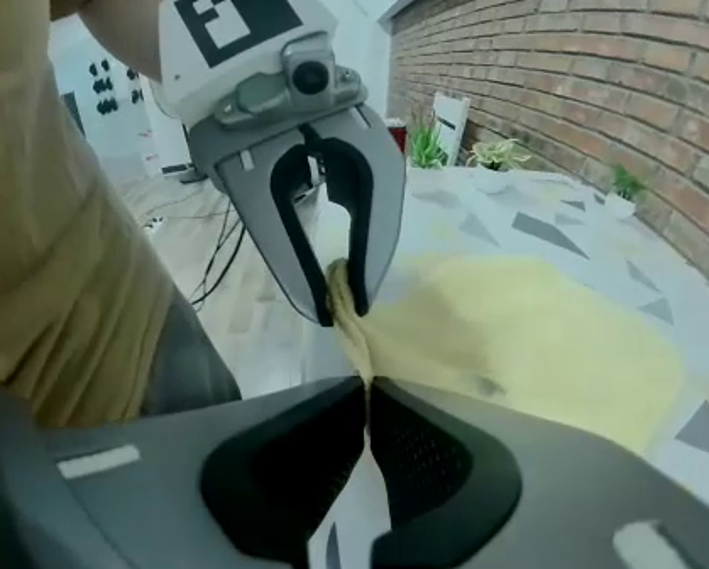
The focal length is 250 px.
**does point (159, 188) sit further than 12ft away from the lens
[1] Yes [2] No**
2

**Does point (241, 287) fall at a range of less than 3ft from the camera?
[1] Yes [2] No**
2

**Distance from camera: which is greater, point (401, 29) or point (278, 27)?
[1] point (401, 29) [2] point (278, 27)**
1

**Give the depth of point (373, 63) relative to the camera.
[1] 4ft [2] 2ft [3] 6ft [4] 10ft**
3

